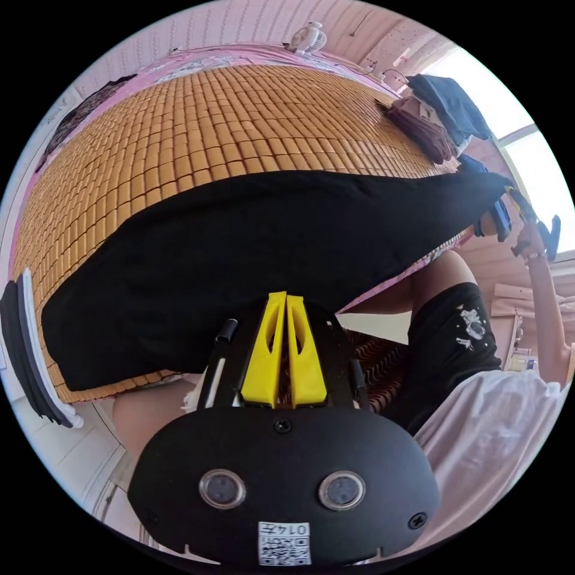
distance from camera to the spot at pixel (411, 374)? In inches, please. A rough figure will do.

9

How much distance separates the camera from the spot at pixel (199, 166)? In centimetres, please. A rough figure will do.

17

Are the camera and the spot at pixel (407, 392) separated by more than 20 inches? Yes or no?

no

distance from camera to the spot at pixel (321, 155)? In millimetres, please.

222

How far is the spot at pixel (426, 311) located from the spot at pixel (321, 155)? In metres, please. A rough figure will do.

0.35

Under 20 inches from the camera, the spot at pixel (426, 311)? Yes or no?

yes

